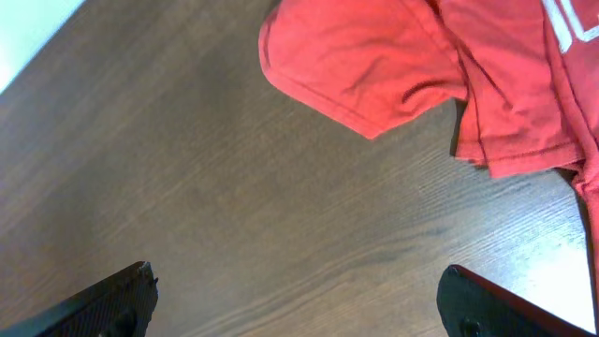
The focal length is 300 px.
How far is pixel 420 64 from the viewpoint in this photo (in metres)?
0.26

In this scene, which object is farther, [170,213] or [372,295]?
[170,213]

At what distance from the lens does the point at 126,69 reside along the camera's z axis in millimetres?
344

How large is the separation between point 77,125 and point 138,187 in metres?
0.11

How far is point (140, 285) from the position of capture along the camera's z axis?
86 mm

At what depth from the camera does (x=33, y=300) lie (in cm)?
41.1

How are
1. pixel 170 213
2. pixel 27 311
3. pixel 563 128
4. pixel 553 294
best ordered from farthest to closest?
pixel 27 311, pixel 170 213, pixel 553 294, pixel 563 128

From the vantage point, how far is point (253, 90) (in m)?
0.31

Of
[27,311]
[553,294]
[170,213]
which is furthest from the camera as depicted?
[27,311]

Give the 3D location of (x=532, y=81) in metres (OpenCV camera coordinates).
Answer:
(0.185, -0.067, 0.236)

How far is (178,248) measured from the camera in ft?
1.13

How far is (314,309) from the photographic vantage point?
0.31m

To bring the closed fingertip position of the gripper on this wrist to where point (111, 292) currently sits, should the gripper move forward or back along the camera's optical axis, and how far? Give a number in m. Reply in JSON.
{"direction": "back", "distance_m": 0.022}

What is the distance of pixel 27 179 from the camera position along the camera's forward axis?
396mm

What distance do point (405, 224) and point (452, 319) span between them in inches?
7.86

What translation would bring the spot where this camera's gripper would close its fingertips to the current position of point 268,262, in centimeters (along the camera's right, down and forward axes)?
(-3.0, 6.5, 22.2)

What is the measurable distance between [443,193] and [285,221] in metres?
0.15

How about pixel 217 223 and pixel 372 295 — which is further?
pixel 217 223

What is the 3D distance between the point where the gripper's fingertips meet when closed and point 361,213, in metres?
0.20

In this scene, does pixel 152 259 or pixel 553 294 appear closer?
pixel 553 294

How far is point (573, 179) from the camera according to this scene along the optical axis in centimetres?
23.8

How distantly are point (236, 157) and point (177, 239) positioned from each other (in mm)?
120

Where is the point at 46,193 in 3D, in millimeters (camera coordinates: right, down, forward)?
(-324, 34, 389)

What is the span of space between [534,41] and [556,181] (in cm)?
11.3

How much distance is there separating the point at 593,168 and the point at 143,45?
429mm

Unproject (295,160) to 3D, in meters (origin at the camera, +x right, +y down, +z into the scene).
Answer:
(-0.001, -0.007, 0.301)

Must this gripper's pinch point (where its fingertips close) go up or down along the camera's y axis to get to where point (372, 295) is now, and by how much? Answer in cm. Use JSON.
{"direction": "down", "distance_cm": 8.9}
